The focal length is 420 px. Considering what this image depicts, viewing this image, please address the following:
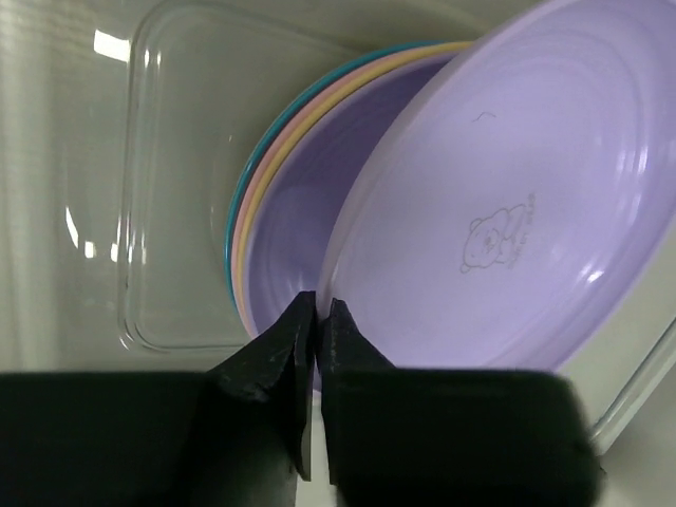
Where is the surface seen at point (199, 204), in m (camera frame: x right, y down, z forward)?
(-0.069, -0.026, 0.206)

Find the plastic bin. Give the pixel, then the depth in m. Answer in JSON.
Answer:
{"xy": [148, 211], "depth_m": 0.199}

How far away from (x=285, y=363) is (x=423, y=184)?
0.279 ft

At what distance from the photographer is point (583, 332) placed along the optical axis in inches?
8.78

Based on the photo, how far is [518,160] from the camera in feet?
0.526

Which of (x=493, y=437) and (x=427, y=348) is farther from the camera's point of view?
(x=427, y=348)

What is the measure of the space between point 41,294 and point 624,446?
2.650 feet

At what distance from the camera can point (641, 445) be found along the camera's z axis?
0.635m

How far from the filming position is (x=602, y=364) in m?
0.471

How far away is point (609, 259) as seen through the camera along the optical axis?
212 mm

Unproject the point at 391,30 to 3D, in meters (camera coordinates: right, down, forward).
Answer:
(0.026, -0.110, 0.200)

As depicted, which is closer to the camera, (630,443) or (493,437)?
(493,437)

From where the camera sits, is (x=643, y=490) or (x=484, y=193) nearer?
(x=484, y=193)

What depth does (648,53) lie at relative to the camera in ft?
0.489

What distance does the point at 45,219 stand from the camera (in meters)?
0.183

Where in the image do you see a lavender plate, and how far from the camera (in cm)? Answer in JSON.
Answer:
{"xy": [507, 211], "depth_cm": 17.4}

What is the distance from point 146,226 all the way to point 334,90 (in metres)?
0.113

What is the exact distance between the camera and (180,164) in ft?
0.635

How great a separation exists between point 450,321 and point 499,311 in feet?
0.104
